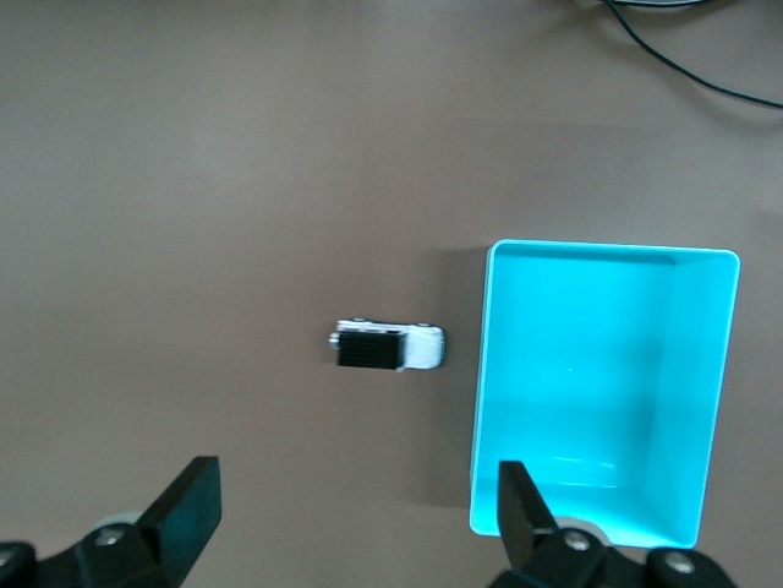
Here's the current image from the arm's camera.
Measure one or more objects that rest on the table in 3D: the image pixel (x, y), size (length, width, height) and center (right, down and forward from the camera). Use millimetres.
white toy car: [357, 342], [132, 50, 51], [-3, 58, 565] mm

